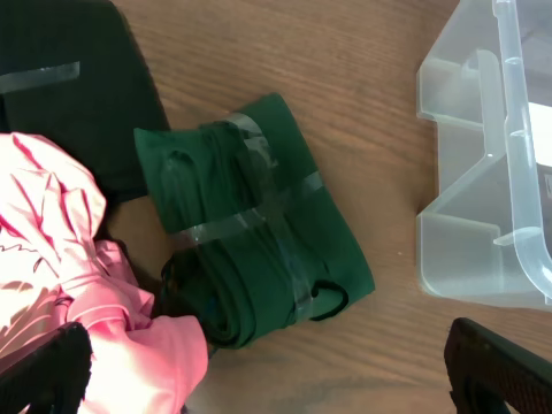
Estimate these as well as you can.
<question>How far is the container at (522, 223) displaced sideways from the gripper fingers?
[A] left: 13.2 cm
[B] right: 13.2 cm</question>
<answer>B</answer>
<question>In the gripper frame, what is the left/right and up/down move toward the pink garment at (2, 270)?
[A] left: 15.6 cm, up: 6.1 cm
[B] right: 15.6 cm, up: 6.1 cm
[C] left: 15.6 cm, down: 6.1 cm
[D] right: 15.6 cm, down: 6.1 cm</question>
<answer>C</answer>
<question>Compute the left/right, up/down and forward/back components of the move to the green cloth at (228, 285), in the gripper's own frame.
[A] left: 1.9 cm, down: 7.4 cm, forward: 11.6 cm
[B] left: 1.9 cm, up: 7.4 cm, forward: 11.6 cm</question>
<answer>A</answer>
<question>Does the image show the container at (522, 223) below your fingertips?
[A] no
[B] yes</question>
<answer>A</answer>
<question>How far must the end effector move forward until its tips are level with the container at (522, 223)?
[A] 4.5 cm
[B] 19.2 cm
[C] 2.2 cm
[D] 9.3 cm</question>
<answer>D</answer>
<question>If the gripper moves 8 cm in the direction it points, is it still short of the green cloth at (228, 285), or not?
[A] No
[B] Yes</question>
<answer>B</answer>
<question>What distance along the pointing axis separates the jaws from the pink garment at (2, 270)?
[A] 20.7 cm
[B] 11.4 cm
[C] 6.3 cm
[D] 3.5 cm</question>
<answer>B</answer>
